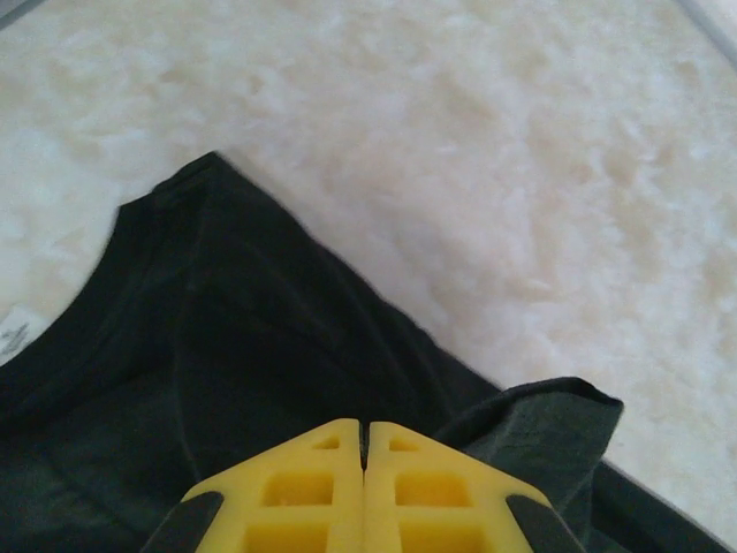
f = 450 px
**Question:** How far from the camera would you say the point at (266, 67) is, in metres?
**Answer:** 0.285 m

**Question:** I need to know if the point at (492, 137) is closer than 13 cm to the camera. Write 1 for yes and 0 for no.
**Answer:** 0

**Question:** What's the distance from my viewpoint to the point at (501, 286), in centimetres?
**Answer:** 31.4 cm

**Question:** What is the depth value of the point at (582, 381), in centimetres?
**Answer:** 18.3 cm

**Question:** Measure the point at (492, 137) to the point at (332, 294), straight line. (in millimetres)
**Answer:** 175 mm

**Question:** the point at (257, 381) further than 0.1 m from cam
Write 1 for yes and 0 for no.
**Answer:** 1

